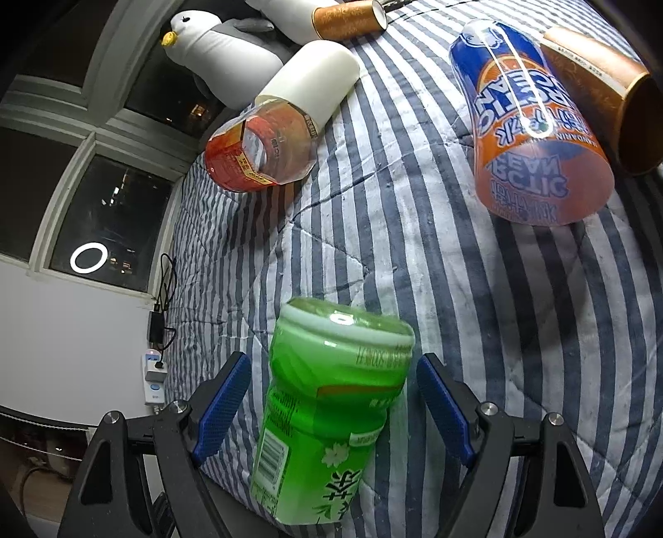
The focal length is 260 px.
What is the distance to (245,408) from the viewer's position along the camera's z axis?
212mm

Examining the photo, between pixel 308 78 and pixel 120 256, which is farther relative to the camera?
pixel 120 256

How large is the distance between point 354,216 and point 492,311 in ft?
0.367

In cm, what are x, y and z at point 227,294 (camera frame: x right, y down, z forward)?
(-11.7, 0.9, 26.8)

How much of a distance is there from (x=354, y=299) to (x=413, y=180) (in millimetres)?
87

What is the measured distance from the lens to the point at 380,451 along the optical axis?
0.126 metres

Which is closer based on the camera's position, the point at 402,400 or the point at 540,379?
the point at 540,379

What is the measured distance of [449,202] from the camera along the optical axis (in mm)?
132

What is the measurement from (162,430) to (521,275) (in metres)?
0.161

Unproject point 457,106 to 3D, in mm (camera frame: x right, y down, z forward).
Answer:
(91, -132, 136)

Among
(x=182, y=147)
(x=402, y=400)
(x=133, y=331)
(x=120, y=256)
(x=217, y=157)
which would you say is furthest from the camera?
(x=182, y=147)

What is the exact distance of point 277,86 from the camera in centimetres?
17.3

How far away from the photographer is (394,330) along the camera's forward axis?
9.9 centimetres

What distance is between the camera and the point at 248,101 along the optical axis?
1.256ft

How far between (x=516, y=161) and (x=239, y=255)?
10.27 inches

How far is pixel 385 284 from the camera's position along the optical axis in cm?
15.0

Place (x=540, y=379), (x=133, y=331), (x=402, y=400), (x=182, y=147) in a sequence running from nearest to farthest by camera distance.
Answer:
(x=540, y=379), (x=402, y=400), (x=133, y=331), (x=182, y=147)

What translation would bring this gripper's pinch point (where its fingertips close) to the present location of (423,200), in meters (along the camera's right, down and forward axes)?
(0.055, -0.090, 0.014)

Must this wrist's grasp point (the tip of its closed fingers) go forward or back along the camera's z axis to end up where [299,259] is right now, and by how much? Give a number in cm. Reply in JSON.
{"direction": "forward", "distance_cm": 7.4}

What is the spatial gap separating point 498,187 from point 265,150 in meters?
0.175

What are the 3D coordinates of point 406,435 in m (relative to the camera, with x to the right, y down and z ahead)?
(0.040, 0.082, 0.120)

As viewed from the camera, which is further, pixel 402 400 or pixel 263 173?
pixel 263 173

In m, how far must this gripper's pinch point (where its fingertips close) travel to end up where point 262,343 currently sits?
0.105

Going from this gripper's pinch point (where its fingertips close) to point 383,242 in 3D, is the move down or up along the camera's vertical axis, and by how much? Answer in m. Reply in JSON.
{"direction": "up", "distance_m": 0.064}

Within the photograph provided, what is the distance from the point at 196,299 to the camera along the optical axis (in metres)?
0.328

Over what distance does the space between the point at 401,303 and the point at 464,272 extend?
0.040m

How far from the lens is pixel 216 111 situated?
537mm
